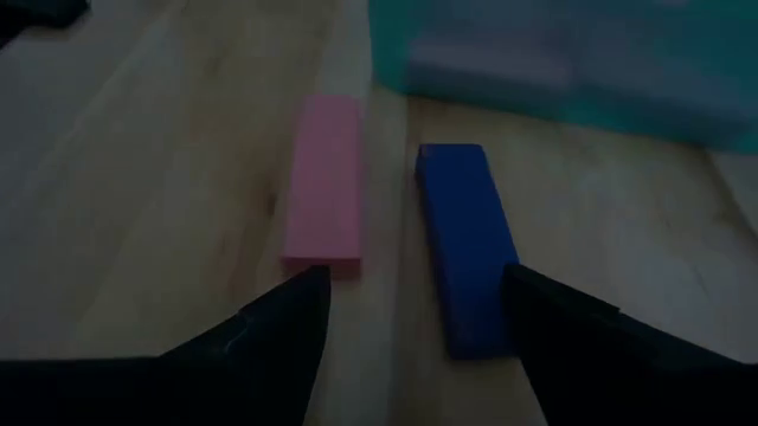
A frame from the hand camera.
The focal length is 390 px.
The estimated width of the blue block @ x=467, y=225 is 2.6 cm.
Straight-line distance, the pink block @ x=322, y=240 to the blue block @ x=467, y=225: 4.8 cm.
